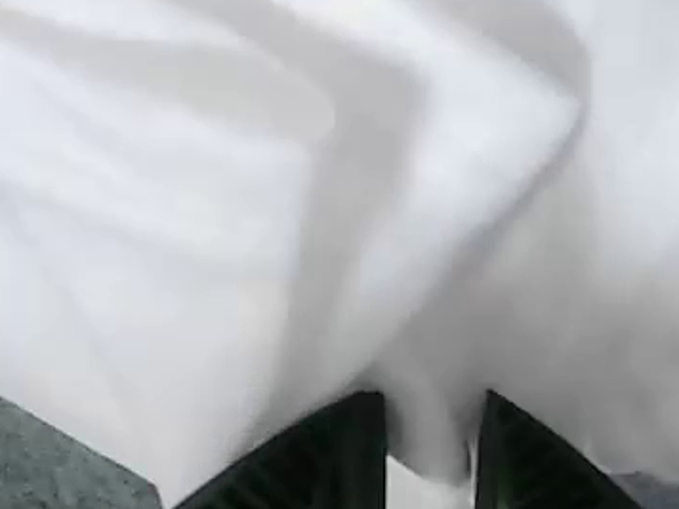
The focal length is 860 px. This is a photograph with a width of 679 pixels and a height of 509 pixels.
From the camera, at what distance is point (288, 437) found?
4.63 inches

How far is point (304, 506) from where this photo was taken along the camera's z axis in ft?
0.341

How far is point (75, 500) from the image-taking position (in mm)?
167

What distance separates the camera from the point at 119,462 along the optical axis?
155mm

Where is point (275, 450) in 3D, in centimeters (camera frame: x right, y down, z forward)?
(-0.8, 2.6, 11.4)

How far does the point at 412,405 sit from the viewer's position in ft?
0.429

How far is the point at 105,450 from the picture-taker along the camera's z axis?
15.4 cm

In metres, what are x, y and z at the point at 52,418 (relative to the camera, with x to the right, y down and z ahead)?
(-0.049, 0.028, 0.153)

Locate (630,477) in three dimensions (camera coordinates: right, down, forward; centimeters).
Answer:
(4.2, 3.3, 12.1)

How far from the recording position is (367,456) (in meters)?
0.122

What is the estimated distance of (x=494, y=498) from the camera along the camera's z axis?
110 mm

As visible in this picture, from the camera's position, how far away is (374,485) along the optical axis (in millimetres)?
124
